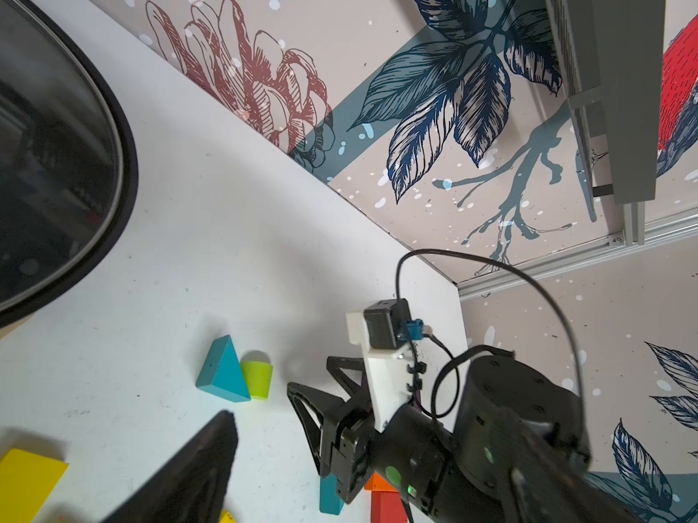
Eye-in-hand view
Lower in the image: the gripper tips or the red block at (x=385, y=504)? The red block at (x=385, y=504).
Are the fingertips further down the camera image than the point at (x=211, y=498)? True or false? False.
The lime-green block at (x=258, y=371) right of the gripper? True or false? False.
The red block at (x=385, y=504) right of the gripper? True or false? True.
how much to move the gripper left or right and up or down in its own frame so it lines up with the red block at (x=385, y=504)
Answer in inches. Right: 1.1 inches, then down: 13.2 inches.
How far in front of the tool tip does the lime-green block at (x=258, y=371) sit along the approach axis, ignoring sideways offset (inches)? 5.8 inches.
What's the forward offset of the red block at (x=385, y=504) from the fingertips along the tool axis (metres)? 0.133 metres.
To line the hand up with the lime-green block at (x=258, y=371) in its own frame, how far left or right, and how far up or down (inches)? Left: 4.0 inches, then down: 5.4 inches.
